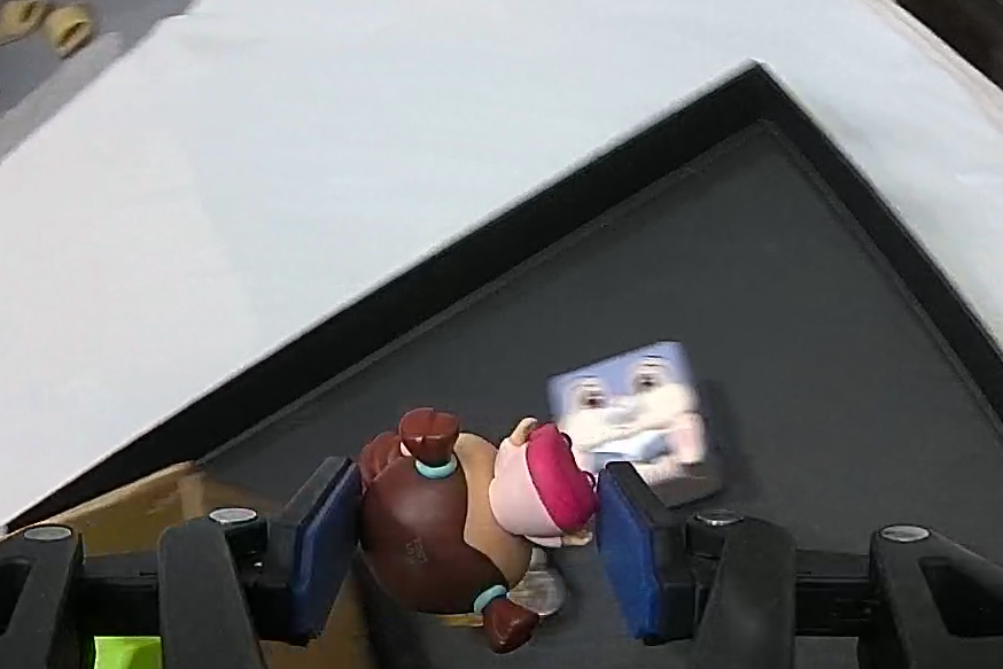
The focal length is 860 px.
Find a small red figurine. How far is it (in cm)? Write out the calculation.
Location: (438, 549)
Opposite edges: (415, 608), (494, 448)
Size in the image = sqrt((494 - 415)^2 + (608 - 448)^2) = 178 px
Actual size ≈ 2.8 cm
Depth = focal length * actual size / size in the image = 860 * 2.8 / 178 = 13.5 cm
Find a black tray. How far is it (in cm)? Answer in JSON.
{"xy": [858, 398], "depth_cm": 26.0}
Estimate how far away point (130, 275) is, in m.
0.466
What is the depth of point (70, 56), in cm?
167.0
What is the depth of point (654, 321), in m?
0.304
